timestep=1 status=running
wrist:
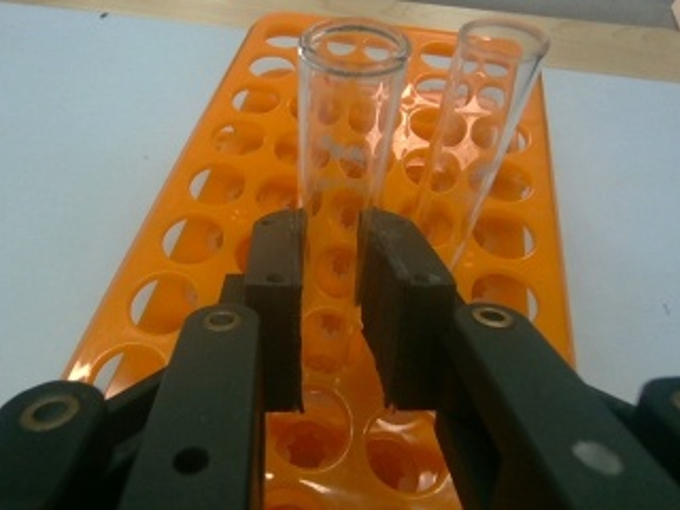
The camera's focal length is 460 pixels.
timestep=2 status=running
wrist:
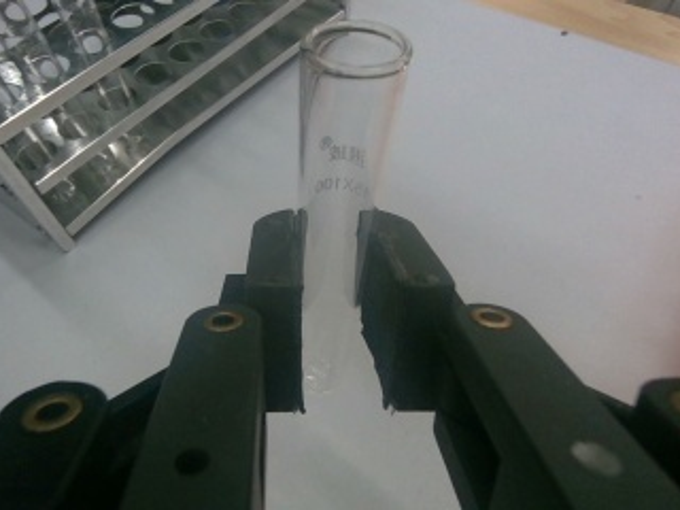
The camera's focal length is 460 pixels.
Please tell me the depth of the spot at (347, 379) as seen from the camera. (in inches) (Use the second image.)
7.3

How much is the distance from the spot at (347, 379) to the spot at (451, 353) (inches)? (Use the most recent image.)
4.5

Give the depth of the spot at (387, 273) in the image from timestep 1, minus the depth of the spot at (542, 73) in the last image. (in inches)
-8.5

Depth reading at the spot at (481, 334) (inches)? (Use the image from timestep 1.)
2.8

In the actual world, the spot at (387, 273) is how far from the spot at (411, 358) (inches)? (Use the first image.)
0.6

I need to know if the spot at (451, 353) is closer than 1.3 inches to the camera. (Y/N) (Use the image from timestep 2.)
N.

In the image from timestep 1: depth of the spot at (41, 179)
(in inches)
8.1

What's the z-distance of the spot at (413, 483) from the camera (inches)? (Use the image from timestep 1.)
4.2

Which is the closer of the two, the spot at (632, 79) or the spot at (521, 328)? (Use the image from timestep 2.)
spot at (521, 328)

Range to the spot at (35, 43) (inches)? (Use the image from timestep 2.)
7.1

